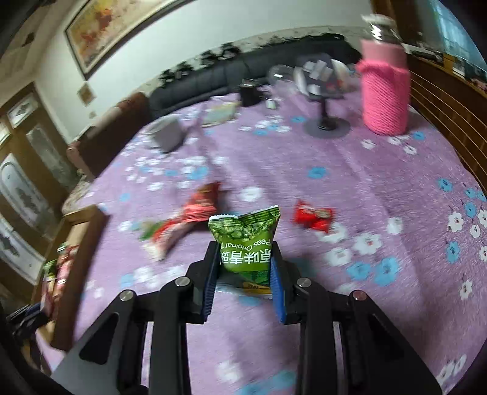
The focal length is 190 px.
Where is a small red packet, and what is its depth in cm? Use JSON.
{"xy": [313, 217], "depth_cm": 15.7}
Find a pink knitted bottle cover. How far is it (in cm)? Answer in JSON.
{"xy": [385, 100], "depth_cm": 16.8}
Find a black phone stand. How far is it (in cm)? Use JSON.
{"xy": [325, 124], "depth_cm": 26.5}
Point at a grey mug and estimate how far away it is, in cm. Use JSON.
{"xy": [167, 137], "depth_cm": 36.5}
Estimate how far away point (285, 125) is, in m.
0.306
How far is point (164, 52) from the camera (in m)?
1.180
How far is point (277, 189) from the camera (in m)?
0.211
